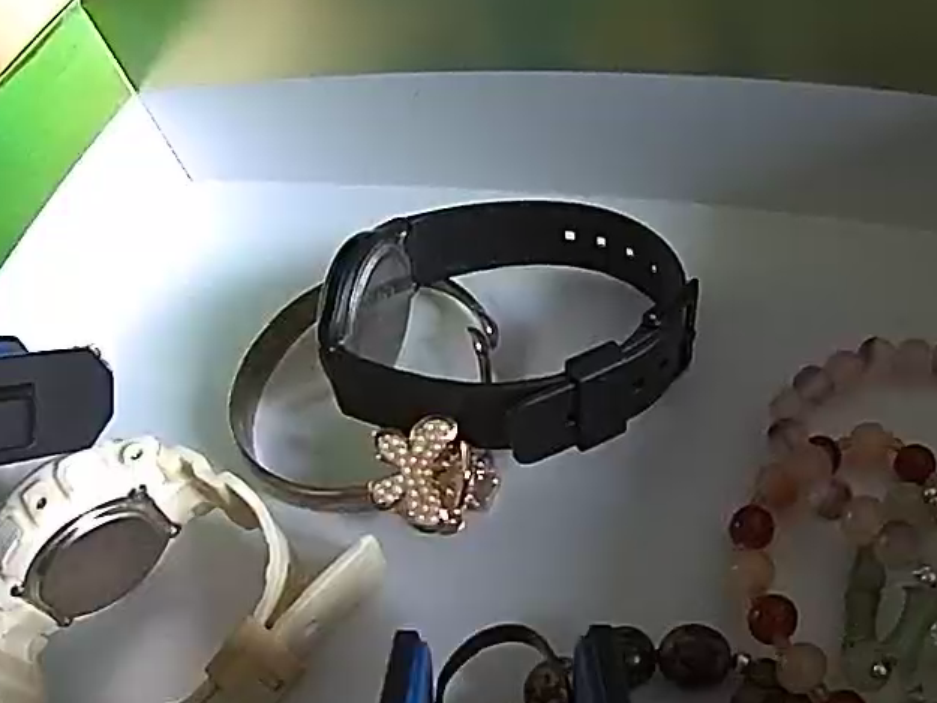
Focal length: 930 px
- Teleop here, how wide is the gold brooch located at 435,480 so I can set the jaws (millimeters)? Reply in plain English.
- The gold brooch located at 435,480 measures 22 millimetres across.
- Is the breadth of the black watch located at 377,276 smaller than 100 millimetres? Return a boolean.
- true
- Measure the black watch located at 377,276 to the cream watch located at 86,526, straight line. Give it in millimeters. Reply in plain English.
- A string stretched from the black watch located at 377,276 to the cream watch located at 86,526 would measure 73 millimetres.
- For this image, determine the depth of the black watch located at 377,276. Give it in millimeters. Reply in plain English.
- Relative to the camera, the black watch located at 377,276 sits at a depth of 178 millimetres.
